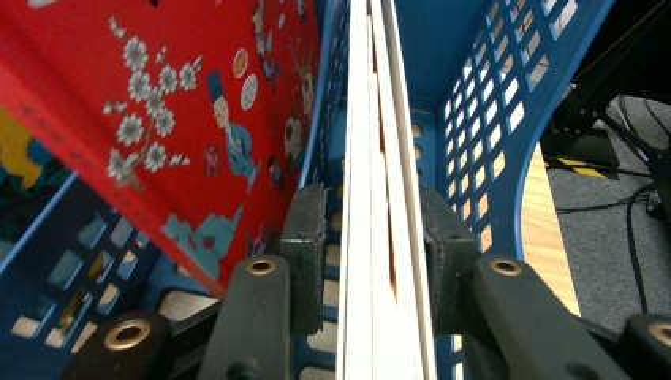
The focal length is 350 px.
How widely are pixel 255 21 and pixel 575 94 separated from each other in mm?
1296

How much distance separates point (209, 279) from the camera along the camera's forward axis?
0.121 metres

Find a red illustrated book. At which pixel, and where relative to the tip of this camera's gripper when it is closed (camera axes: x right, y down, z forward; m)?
[157, 119], offset (-0.054, -0.025, -0.025)

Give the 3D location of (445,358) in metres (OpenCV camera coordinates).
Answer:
(0.054, 0.082, 0.166)

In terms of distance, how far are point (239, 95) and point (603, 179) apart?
131.5 cm

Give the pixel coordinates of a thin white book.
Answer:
(380,159)

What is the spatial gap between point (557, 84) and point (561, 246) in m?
0.156

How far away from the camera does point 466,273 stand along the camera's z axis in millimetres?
73

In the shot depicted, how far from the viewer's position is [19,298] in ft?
0.364

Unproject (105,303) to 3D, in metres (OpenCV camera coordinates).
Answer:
(-0.119, 0.059, 0.176)

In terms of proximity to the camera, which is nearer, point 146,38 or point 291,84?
point 146,38

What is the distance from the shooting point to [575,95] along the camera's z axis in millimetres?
1111

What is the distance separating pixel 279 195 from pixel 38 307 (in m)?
0.103

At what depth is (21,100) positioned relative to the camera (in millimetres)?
60

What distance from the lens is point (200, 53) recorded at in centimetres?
10.2

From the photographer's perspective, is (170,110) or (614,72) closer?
(170,110)

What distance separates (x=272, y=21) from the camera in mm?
152

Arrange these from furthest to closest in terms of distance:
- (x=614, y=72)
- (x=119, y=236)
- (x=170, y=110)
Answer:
(x=614, y=72) > (x=119, y=236) > (x=170, y=110)

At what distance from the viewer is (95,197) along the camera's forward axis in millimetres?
137
